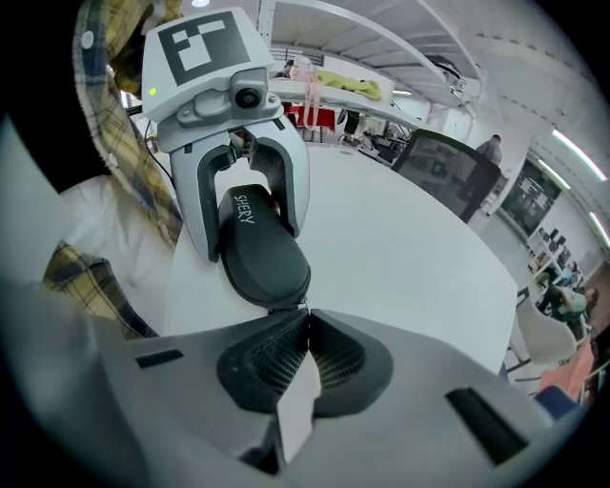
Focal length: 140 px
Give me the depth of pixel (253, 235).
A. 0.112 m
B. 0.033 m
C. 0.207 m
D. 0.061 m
A
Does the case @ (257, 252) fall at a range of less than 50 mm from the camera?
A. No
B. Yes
A
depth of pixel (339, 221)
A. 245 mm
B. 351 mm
A
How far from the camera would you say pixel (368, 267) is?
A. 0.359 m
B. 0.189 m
B
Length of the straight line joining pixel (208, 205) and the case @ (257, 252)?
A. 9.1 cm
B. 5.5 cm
B
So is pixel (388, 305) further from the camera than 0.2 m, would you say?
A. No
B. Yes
A
